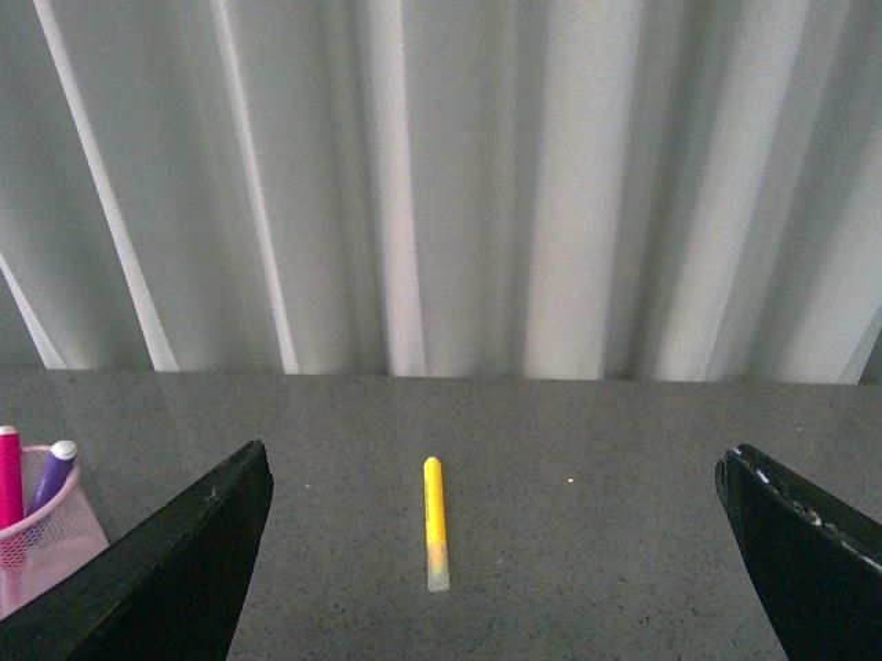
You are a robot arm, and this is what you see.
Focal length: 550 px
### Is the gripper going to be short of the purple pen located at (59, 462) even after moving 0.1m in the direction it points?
yep

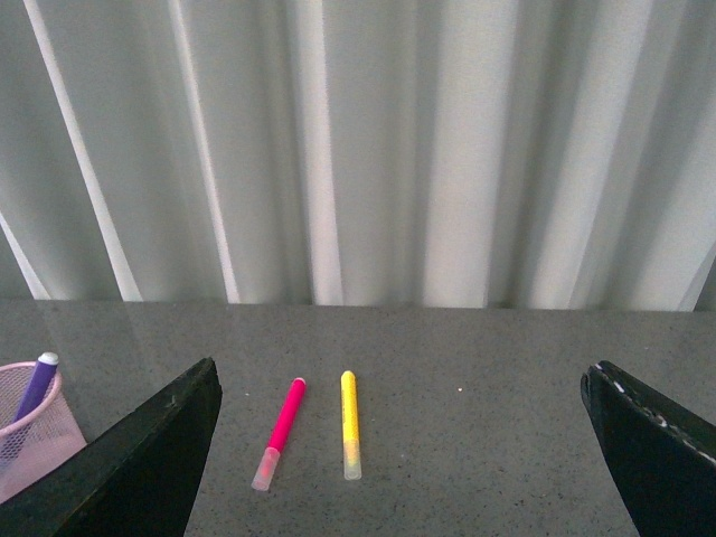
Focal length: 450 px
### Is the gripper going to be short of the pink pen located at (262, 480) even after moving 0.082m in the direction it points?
yep

